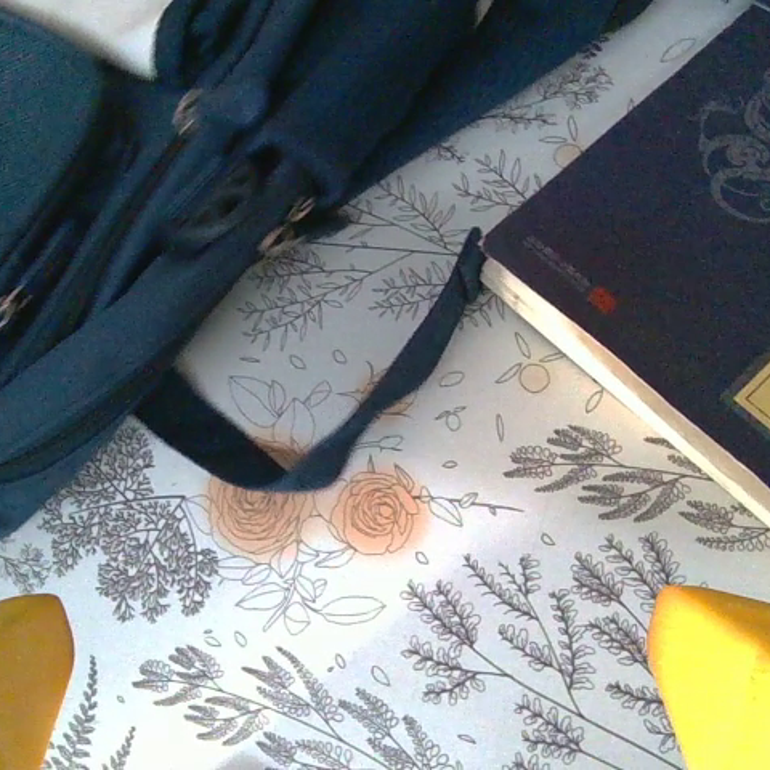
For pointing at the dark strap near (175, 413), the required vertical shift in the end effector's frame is down.
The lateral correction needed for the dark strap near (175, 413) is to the left.
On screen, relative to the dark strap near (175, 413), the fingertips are lower.
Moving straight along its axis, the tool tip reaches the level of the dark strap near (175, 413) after 13.5 cm.
